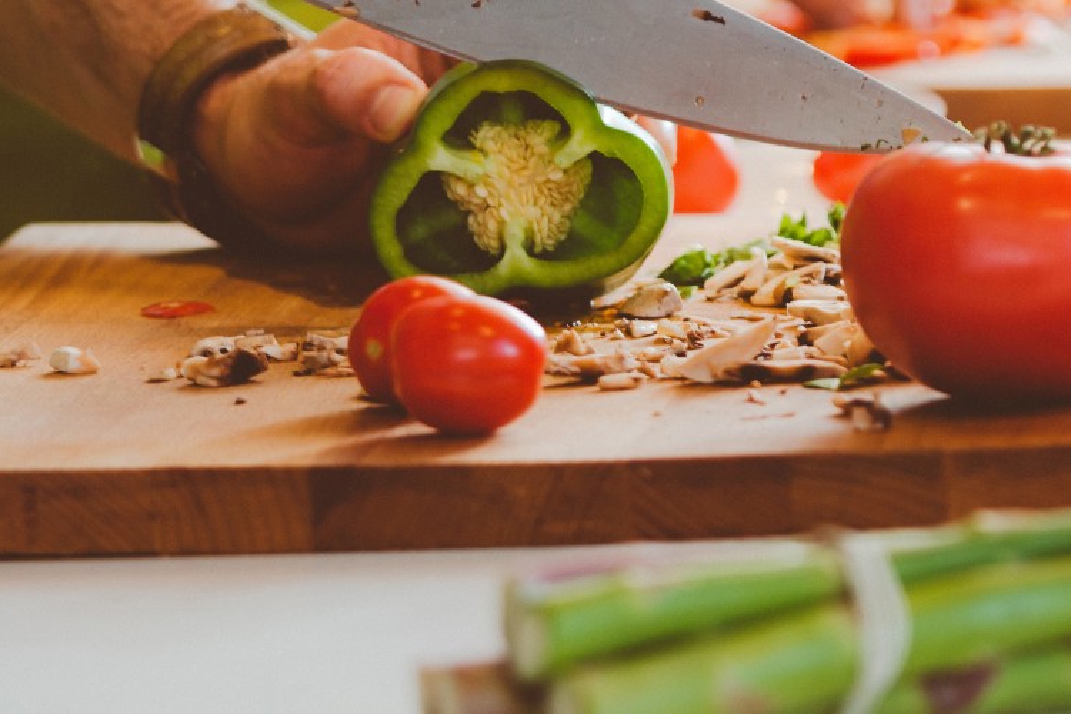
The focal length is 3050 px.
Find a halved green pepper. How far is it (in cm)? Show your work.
Position in the image: (521, 186)
Edges: (379, 179), (671, 193)
Apparent size = √((671 - 379)² + (193 - 179)²) = 292 px
Real size ≈ 9.0 cm
Distance = focal length × real size / apparent size = 3050 × 9.0 / 292 = 94.0 cm
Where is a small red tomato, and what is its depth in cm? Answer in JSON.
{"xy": [1007, 266], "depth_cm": 71.9}
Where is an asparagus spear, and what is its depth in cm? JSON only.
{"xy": [916, 553], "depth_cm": 53.3}
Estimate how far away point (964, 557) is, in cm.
53.3
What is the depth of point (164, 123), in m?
1.04
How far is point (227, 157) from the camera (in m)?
1.02
